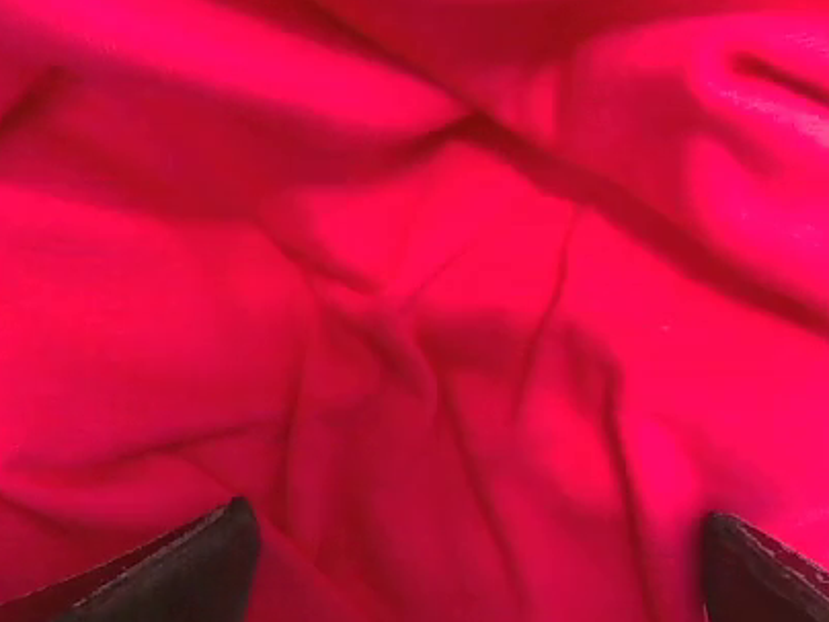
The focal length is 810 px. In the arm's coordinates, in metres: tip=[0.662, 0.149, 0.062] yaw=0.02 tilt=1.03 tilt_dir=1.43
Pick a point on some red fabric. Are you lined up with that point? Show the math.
Red fabric: at (499, 257)
Spot straight below the gripper: (476, 527)
Offset right in the picture: about 0.001 m
Offset up in the picture: about 0.048 m
Picture right, in the arm's axes = (cos(yaw), sin(yaw)) = (cos(0.02), sin(0.02)) = (1.000, 0.020)
Picture up, in the arm's axes = (-sin(yaw), cos(yaw)) = (-0.020, 1.000)
Move = offset right * picture right + offset up * picture up = 0.001 * (1.000, 0.020) + 0.048 * (-0.020, 1.000) = (0.000, 0.048) m
New position = tip + move = (0.662, 0.149) + (0.000, 0.048) = (0.662, 0.197) m
Length of the move = sqrt(0.000^2 + 0.048^2) = 0.048 m
Lined up (within 0.02 m)? 0.048 >= 0.02, so no
